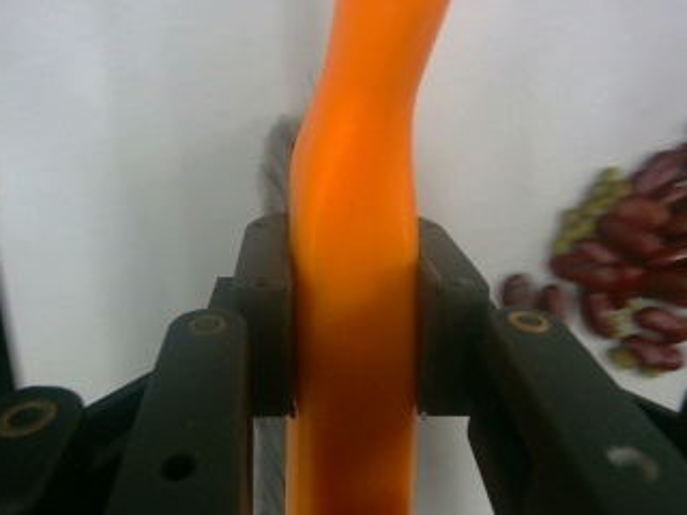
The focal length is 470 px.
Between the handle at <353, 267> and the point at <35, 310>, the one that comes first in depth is the handle at <353, 267>.
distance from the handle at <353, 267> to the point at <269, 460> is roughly 0.092 metres
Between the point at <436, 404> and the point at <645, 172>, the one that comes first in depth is the point at <436, 404>.
